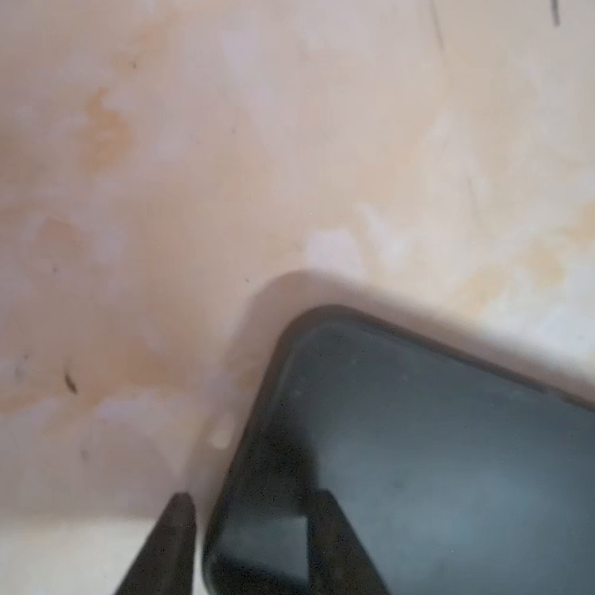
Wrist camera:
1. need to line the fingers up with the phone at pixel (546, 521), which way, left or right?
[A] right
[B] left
[A] right
